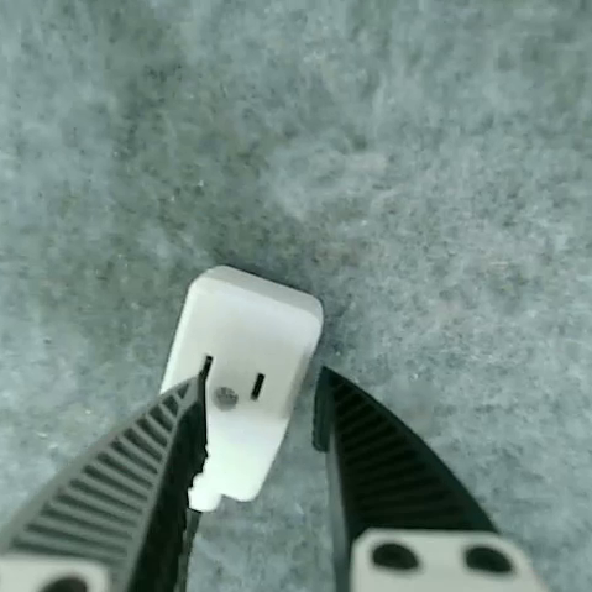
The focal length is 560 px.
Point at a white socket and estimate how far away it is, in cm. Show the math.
Pixel: (247, 325)
Opposite edges: (165, 371), (290, 414)
Size in the image = √((290 − 165)² + (414 − 371)²) = 132 px
Real size ≈ 2.9 cm
Distance = focal length × real size ÷ size in the image = 560 × 2.9 ÷ 132 = 12.3 cm
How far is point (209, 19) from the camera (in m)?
0.119
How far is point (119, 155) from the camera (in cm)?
13.1
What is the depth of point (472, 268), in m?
0.125
